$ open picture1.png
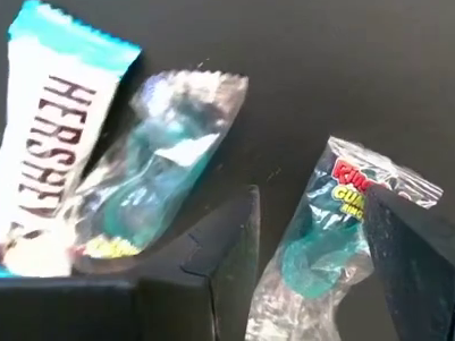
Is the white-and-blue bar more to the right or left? left
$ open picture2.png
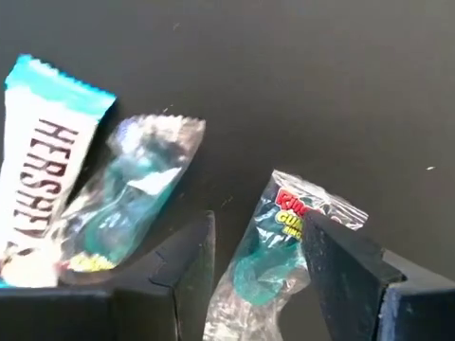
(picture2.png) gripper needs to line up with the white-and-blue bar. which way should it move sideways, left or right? left
